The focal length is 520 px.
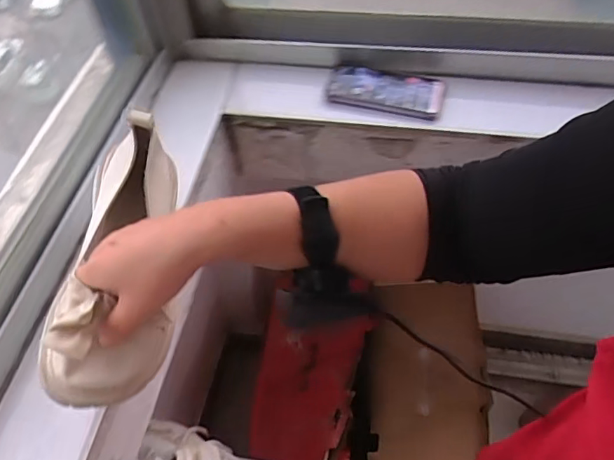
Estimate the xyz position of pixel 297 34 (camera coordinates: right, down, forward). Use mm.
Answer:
(-14, -282, 742)

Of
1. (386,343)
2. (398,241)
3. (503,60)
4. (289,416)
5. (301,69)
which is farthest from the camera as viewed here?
(386,343)

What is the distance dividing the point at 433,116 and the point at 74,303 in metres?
0.494

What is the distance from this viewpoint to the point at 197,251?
0.370 m

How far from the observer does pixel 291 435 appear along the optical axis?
0.999 meters

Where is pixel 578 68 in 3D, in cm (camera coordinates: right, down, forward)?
(35.5, -21.1, 67.4)

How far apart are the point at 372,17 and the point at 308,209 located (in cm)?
45.7

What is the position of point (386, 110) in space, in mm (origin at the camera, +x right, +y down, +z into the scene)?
(107, -161, 693)

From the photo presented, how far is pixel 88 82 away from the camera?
2.666 feet

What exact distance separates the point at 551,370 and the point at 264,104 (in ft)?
3.559

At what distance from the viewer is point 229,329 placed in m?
1.416

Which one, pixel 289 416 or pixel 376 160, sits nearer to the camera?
pixel 376 160

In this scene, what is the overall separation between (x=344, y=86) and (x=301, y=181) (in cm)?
16.4

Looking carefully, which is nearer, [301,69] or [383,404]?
[301,69]

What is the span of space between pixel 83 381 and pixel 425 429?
82.6 centimetres

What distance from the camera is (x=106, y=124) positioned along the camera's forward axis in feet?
2.216

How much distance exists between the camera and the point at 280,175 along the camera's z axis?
81.1cm

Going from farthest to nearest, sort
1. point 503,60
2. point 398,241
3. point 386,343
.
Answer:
point 386,343
point 503,60
point 398,241

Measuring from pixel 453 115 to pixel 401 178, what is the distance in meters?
0.392

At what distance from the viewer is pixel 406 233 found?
0.401 meters

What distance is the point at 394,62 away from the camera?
732 mm

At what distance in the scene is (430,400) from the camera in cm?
107.7

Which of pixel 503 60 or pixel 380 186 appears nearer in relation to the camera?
pixel 380 186
